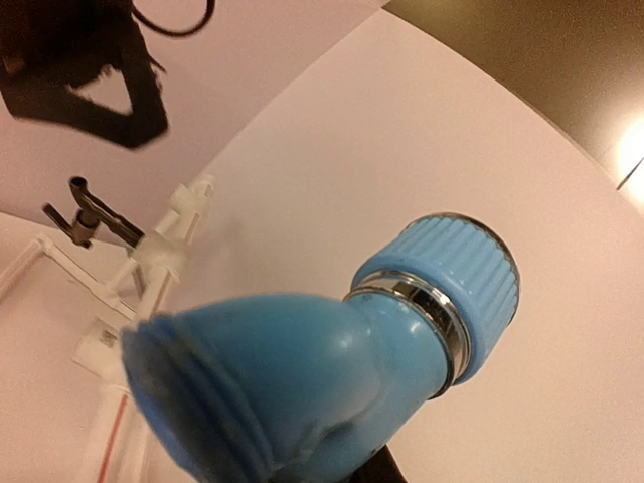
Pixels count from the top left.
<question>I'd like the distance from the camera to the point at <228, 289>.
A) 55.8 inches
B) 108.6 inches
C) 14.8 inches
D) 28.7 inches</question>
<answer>D)</answer>
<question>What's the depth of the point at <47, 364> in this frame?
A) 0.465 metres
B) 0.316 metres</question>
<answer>A)</answer>
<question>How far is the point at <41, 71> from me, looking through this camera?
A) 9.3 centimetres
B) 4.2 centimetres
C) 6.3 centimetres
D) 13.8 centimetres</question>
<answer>A)</answer>
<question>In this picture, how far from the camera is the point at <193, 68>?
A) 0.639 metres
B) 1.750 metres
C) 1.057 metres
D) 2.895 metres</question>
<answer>A)</answer>
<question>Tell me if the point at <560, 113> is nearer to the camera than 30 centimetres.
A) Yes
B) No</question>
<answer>B)</answer>
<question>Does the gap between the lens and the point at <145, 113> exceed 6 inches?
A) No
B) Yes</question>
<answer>A)</answer>
